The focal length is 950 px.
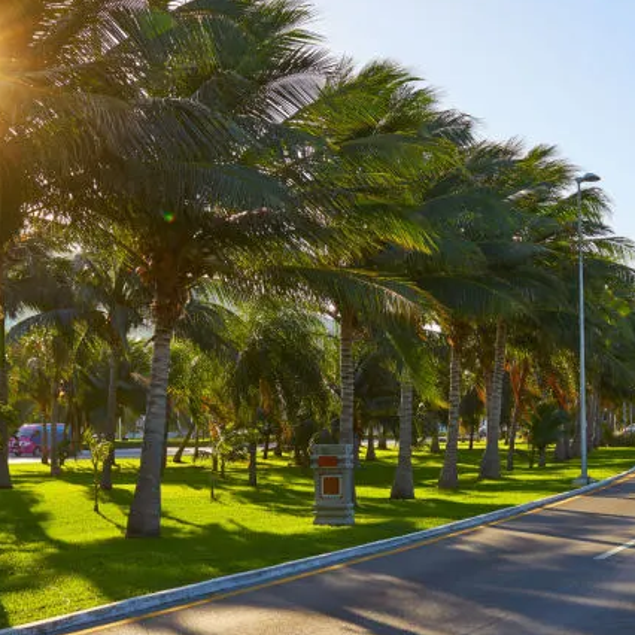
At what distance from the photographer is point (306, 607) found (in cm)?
1005

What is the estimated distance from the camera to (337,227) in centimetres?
1732

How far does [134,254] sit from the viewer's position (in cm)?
1833

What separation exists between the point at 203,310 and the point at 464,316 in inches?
376

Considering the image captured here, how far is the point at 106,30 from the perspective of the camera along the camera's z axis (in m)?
14.4

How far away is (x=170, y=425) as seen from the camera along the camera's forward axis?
6537cm

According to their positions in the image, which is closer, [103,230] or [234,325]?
[103,230]

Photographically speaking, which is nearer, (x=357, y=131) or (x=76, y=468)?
(x=357, y=131)

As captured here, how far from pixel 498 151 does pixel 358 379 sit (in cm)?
1380

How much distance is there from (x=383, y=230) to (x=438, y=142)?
298cm

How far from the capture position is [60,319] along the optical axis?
3312 cm

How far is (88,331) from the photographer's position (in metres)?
33.1

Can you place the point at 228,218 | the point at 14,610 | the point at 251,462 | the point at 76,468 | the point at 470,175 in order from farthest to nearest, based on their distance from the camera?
the point at 76,468 > the point at 251,462 > the point at 470,175 > the point at 228,218 > the point at 14,610

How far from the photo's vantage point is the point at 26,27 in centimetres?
1448

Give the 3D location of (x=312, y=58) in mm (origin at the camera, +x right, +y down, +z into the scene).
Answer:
(-61, -4669, 17721)

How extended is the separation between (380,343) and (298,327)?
30.8 ft

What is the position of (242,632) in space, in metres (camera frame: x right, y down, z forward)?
(-0.71, 2.98, 8.92)

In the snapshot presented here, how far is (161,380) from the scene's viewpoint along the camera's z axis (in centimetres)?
1721

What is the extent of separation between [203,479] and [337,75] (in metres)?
22.0

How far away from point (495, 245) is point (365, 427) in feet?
59.5

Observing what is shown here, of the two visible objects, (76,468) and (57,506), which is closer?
(57,506)

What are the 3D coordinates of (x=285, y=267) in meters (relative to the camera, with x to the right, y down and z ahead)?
(-0.59, -0.95, 18.60)

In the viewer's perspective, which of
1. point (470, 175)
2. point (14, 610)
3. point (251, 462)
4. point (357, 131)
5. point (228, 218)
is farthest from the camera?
point (251, 462)
